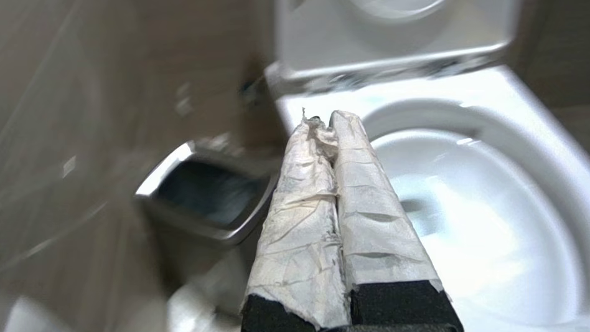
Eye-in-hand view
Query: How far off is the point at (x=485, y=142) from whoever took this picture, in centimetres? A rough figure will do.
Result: ~67 cm
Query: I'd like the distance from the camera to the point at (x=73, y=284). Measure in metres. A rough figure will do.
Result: ~0.48 m
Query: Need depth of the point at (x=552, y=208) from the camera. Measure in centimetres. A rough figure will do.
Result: ~57 cm
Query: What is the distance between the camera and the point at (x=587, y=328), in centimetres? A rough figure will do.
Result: ~40 cm
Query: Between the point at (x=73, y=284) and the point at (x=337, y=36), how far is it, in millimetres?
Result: ~496 mm
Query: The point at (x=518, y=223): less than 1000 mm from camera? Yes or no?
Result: yes
